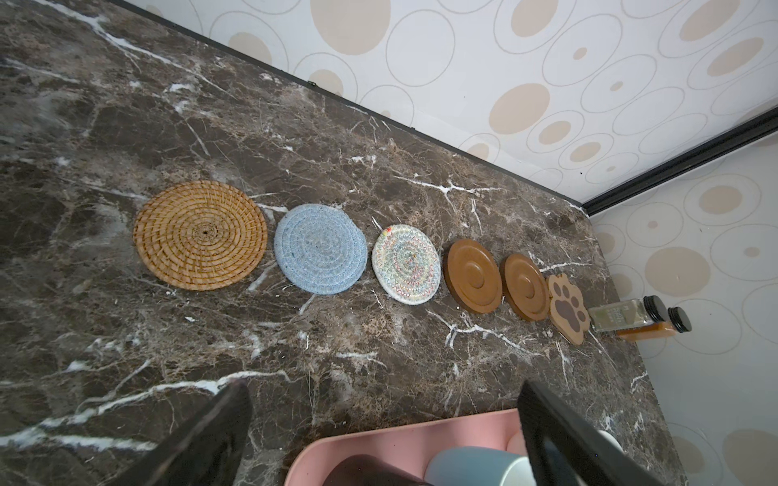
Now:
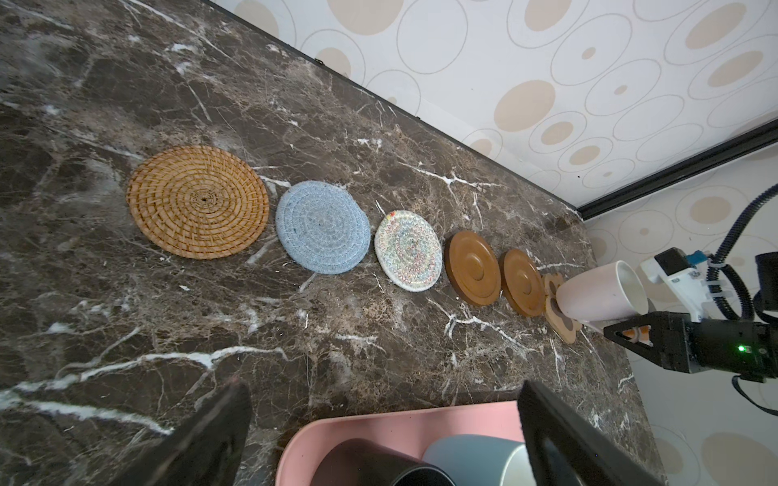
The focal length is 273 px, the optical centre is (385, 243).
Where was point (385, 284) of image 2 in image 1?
[384, 300]
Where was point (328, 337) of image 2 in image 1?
[329, 356]
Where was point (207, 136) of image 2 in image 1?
[206, 170]
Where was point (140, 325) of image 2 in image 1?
[150, 357]
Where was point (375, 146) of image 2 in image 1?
[369, 162]
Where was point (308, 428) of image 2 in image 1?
[312, 447]
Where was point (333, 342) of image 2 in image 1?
[334, 361]
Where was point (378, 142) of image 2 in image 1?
[373, 158]
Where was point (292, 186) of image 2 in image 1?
[289, 211]
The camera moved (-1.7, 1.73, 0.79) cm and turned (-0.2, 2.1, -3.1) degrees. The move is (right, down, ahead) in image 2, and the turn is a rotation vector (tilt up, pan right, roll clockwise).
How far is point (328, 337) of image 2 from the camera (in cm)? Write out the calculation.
Same point in image 1: (329, 356)
Lens distortion: small
Corrected for the turn = (329, 356) rotated by (0.2, -2.1, 3.1) degrees = (313, 352)
Disparity in x = 313 − 328 = -15 px
Pixels from centre = 313 − 385 = -72 px
Depth = (focal length × move right − pixels from centre × move ahead) ÷ disparity = (273 × (-1.7) − (-72) × 0.79) ÷ (-15) = (-464.1 − (-56.88)) ÷ (-15) = -407.22 ÷ (-15) = 27.1 cm
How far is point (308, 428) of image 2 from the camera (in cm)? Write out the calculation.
Same point in image 1: (312, 447)
Lens distortion: small, but non-square pixels can throw off triangulation
Estimated depth ≈ 22.3 cm
